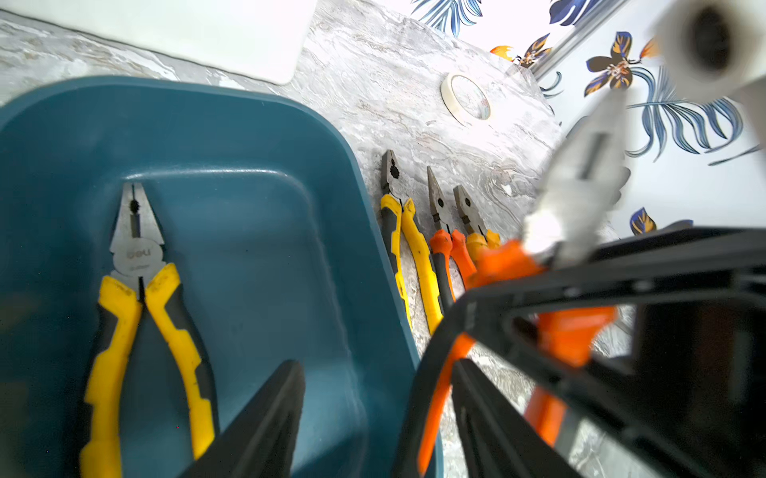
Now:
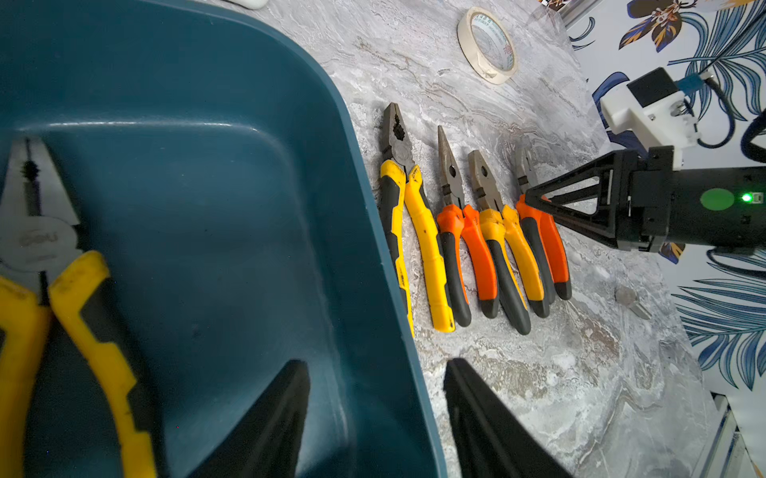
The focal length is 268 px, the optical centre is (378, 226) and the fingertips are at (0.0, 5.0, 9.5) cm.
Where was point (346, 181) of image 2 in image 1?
[355, 212]
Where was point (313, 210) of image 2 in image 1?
[328, 235]
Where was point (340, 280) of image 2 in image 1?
[351, 289]
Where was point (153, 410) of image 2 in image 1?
[211, 383]
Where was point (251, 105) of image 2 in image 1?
[281, 156]
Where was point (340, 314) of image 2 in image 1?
[351, 319]
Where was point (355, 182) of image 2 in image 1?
[363, 213]
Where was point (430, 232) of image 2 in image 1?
[423, 253]
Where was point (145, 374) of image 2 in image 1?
[206, 356]
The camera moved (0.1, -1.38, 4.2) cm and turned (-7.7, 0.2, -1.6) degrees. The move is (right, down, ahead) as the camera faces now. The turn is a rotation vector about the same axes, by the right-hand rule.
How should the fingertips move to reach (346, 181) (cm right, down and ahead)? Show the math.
Match in image 1: (355, 212)
Lens distortion: small, but non-square pixels can throw off triangulation
Estimated depth: about 13.4 cm
Right of the camera = (x - centre x) * depth / focal length = (346 - 378) * 13.4 / 268 = -1.6 cm
Down from the camera = (y - centre y) * depth / focal length = (181 - 226) * 13.4 / 268 = -2.2 cm
Offset = (right, down, depth) - fingertips = (-1.6, -2.2, 13.4) - (0.0, 5.0, 9.5) = (-1.6, -7.2, 3.9) cm
Between the fingers? no
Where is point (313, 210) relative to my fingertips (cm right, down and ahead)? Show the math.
Match in image 1: (328, 235)
Lens distortion: small
Without the rotation = (328, 235) rotated by (7.7, -0.2, 1.6) degrees = (327, 197)
Shift in x = 327 - 313 = 14 px
Pixels from centre = 327 - 378 = -51 px
Depth = (focal length * move right - pixels from centre * move ahead) / shift = (268 * 0.1 - (-51) * 4.2) / 14 = (26.8 - (-214.2)) / 14 = 241 / 14 = 17.2 cm
Right of the camera = (x - centre x) * depth / focal length = (313 - 378) * 17.2 / 268 = -4.2 cm
Down from the camera = (y - centre y) * depth / focal length = (210 - 226) * 17.2 / 268 = -1.0 cm
Offset = (right, down, depth) - fingertips = (-4.2, -1.0, 17.2) - (0.0, 5.0, 9.5) = (-4.2, -6.0, 7.7) cm
Between the fingers? no
